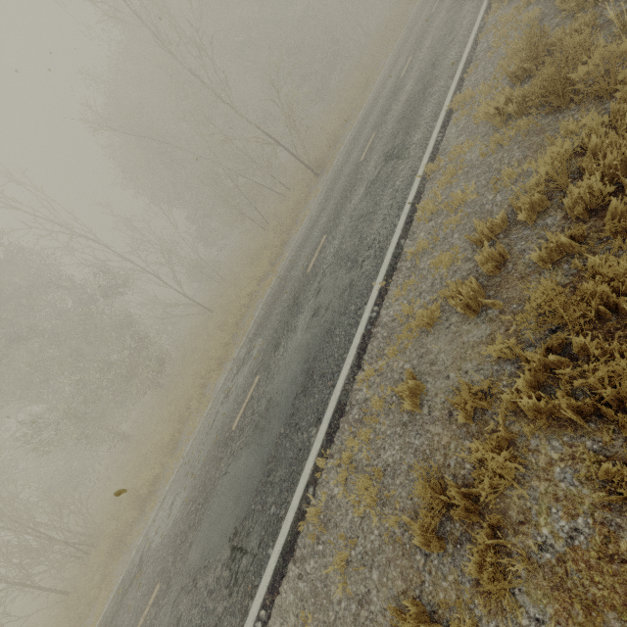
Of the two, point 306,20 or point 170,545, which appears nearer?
point 170,545

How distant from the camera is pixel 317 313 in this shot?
7.71m

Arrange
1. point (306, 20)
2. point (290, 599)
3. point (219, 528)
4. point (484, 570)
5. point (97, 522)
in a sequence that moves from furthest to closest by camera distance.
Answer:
point (306, 20) → point (97, 522) → point (219, 528) → point (290, 599) → point (484, 570)

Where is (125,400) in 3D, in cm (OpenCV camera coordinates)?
(-1338, 618, 2236)

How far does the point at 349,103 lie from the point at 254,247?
11.6 metres

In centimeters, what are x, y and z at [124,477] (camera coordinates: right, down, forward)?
(-955, 831, 1588)

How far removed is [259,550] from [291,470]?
1.24m

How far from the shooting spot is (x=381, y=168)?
370 inches

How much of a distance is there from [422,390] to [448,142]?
6.14 meters

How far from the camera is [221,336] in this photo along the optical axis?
50.1 feet

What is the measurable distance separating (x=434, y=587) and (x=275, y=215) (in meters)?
20.8

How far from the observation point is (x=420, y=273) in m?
5.66

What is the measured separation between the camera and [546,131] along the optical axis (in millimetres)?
4957

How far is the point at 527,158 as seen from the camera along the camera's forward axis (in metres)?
4.99

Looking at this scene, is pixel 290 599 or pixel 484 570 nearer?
pixel 484 570

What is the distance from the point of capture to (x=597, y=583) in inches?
88.8

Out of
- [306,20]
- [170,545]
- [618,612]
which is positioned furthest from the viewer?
[306,20]

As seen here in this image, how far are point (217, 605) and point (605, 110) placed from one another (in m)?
9.39

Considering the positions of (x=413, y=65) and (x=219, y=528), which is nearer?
(x=219, y=528)

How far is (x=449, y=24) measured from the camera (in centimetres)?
1153

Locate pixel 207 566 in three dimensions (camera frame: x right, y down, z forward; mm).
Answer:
(-1980, 4717, 5840)

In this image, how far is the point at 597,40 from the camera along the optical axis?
4.90 m
